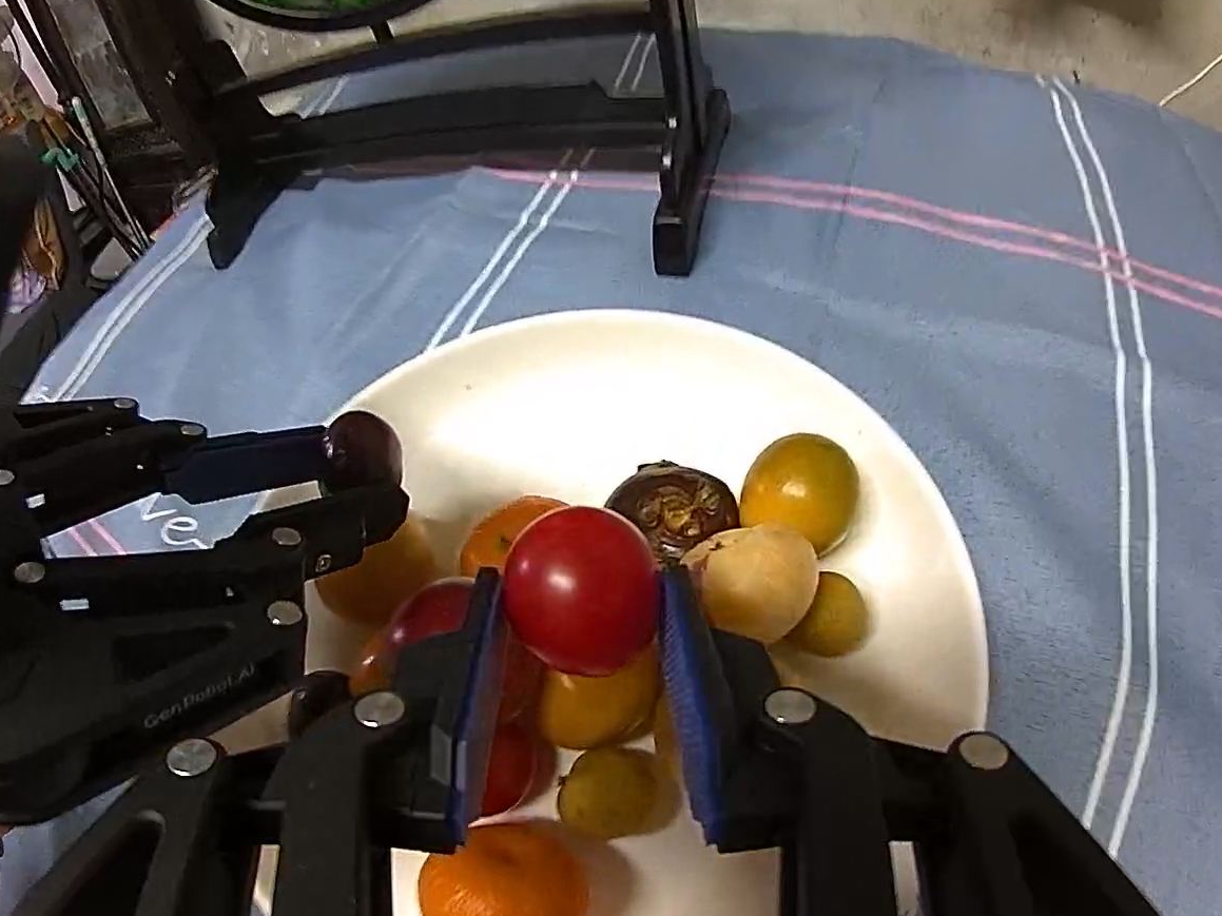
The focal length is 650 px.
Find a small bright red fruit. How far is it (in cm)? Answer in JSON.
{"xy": [580, 582], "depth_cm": 10.7}
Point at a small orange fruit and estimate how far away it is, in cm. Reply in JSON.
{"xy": [509, 901], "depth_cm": 12.5}
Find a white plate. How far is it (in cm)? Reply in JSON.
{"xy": [556, 406], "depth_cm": 24.9}
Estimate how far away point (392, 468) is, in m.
0.185
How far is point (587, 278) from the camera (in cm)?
31.4
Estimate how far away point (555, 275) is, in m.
0.319
